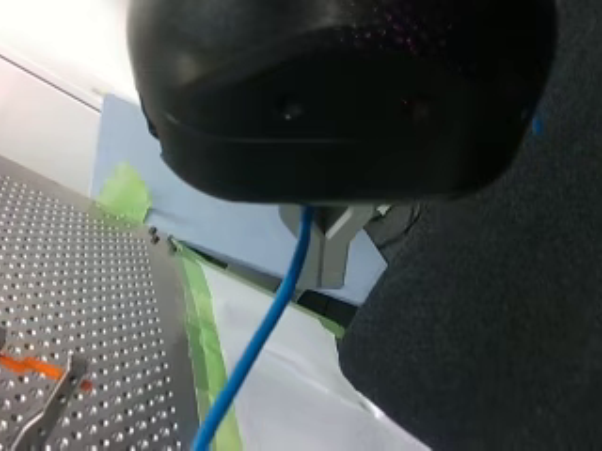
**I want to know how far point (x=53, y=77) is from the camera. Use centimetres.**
114.6cm

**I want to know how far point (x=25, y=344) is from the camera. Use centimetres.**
42.5cm

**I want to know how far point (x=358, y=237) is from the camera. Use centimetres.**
130.8cm

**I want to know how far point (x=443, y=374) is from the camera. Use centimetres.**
78.1cm

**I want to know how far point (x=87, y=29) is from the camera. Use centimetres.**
116.3cm

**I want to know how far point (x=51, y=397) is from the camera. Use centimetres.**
16.1cm

